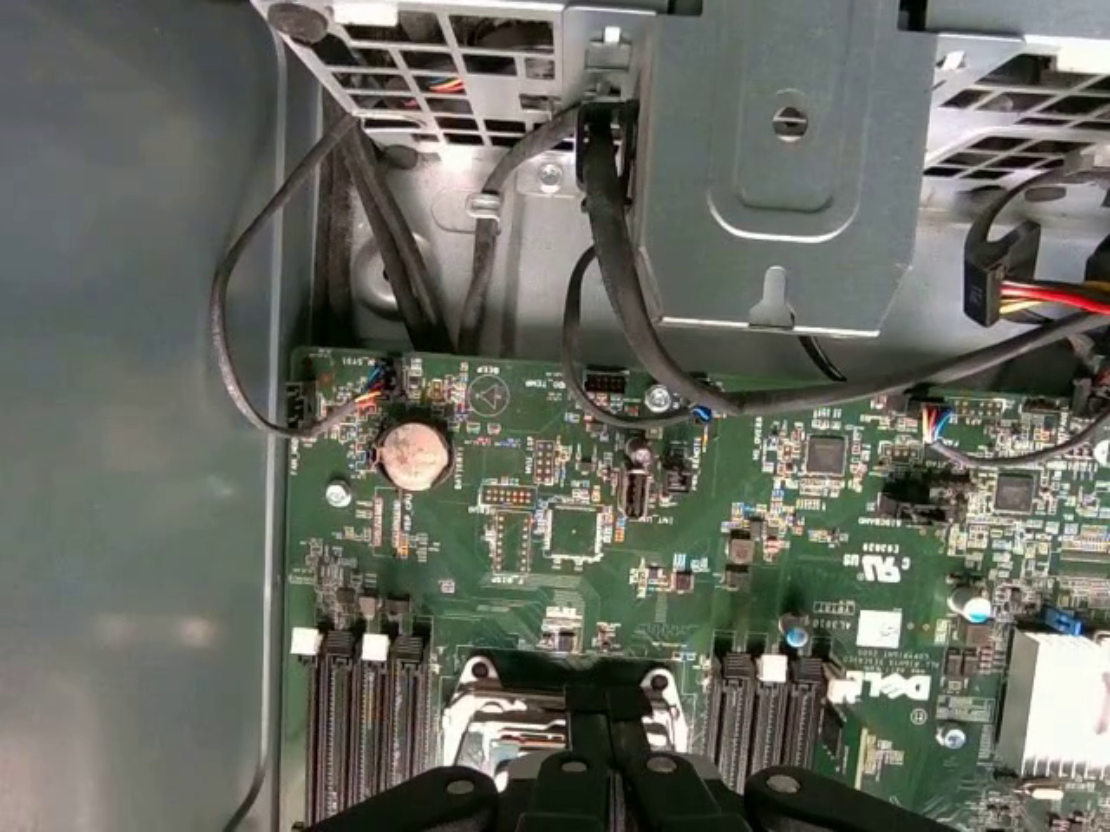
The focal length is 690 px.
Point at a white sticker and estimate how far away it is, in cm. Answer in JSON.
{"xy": [880, 628], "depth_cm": 21.0}
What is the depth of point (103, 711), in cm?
13.3
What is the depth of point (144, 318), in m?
0.14
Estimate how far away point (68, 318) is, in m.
0.12
